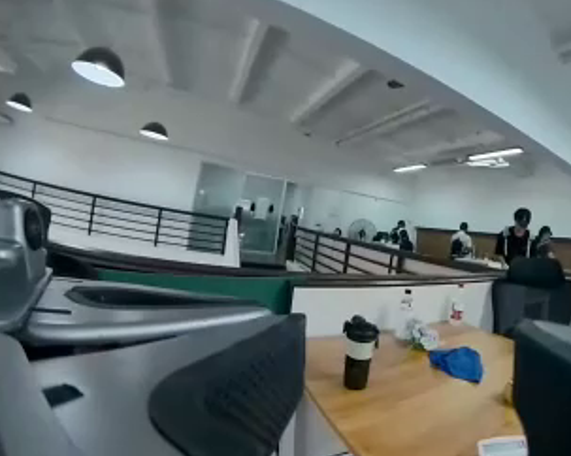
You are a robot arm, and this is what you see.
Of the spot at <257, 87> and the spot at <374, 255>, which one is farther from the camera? the spot at <257, 87>
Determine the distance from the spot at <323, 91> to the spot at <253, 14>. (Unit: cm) approximately 388 cm
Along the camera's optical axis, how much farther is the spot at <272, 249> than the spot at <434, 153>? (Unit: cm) approximately 127 cm
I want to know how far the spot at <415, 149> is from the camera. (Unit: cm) approximately 530 cm
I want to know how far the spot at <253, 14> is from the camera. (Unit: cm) approximately 119 cm
